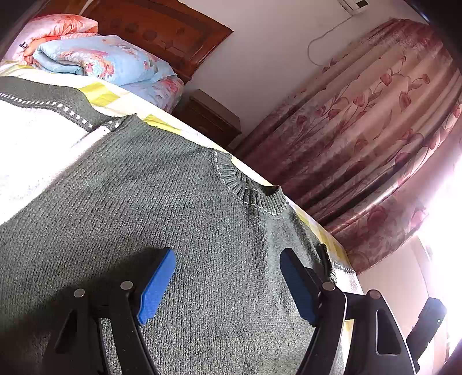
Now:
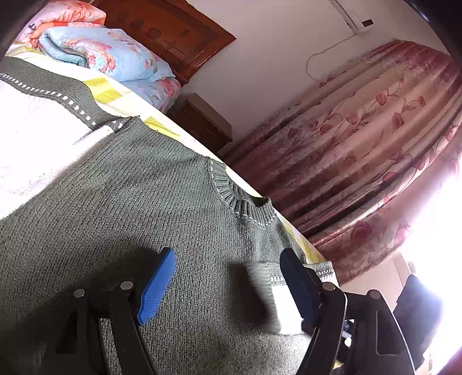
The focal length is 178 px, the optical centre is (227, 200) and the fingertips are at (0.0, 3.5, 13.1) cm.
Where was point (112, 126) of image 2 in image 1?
[108, 126]
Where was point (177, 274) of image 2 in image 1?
[180, 268]
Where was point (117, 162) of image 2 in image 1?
[115, 160]
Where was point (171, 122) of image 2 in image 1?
[172, 118]
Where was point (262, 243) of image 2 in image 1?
[274, 233]
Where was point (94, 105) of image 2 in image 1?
[90, 109]
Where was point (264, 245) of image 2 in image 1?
[276, 235]
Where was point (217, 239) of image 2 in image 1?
[225, 231]
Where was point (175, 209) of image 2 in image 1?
[178, 202]
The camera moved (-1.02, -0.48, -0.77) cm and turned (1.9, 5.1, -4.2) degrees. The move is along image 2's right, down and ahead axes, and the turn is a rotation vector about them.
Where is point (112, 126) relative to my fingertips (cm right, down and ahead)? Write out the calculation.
In image 1: (108, 126)
Lens distortion: too large to triangulate
Depth by eye ~ 12.4 cm
Right of the camera ~ -10.3 cm
Down from the camera ~ -6.7 cm
From the fingertips = (right, down, depth) - fingertips = (-10.3, -6.7, 12.4) - (0.0, 3.5, 13.1) = (-10.3, -10.2, -0.7) cm
If I closed now, would that point be between the fingertips? no
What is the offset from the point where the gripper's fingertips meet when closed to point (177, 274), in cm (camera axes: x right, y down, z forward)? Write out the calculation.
In image 1: (180, 268)
Lens distortion: small
Without the rotation = (180, 268) rotated by (-1.9, -5.1, 4.2) degrees = (156, 273)
Shift in x = 156 - 177 = -21 px
Pixels from centre = 156 - 227 = -71 px
Depth = (focal length * move right - pixels from centre * move ahead) / shift = (178 * (-1.02) - (-71) * (-0.77)) / (-21) = (-181.56 - 54.67) / (-21) = -236.23 / (-21) = 11.2 cm
Right of the camera ~ -3.5 cm
Down from the camera ~ 5.1 cm
From the fingertips = (right, down, depth) - fingertips = (-3.5, 5.1, 11.2) - (0.0, 3.5, 13.1) = (-3.5, 1.6, -1.9) cm
If I closed now, would that point be between the fingertips? maybe
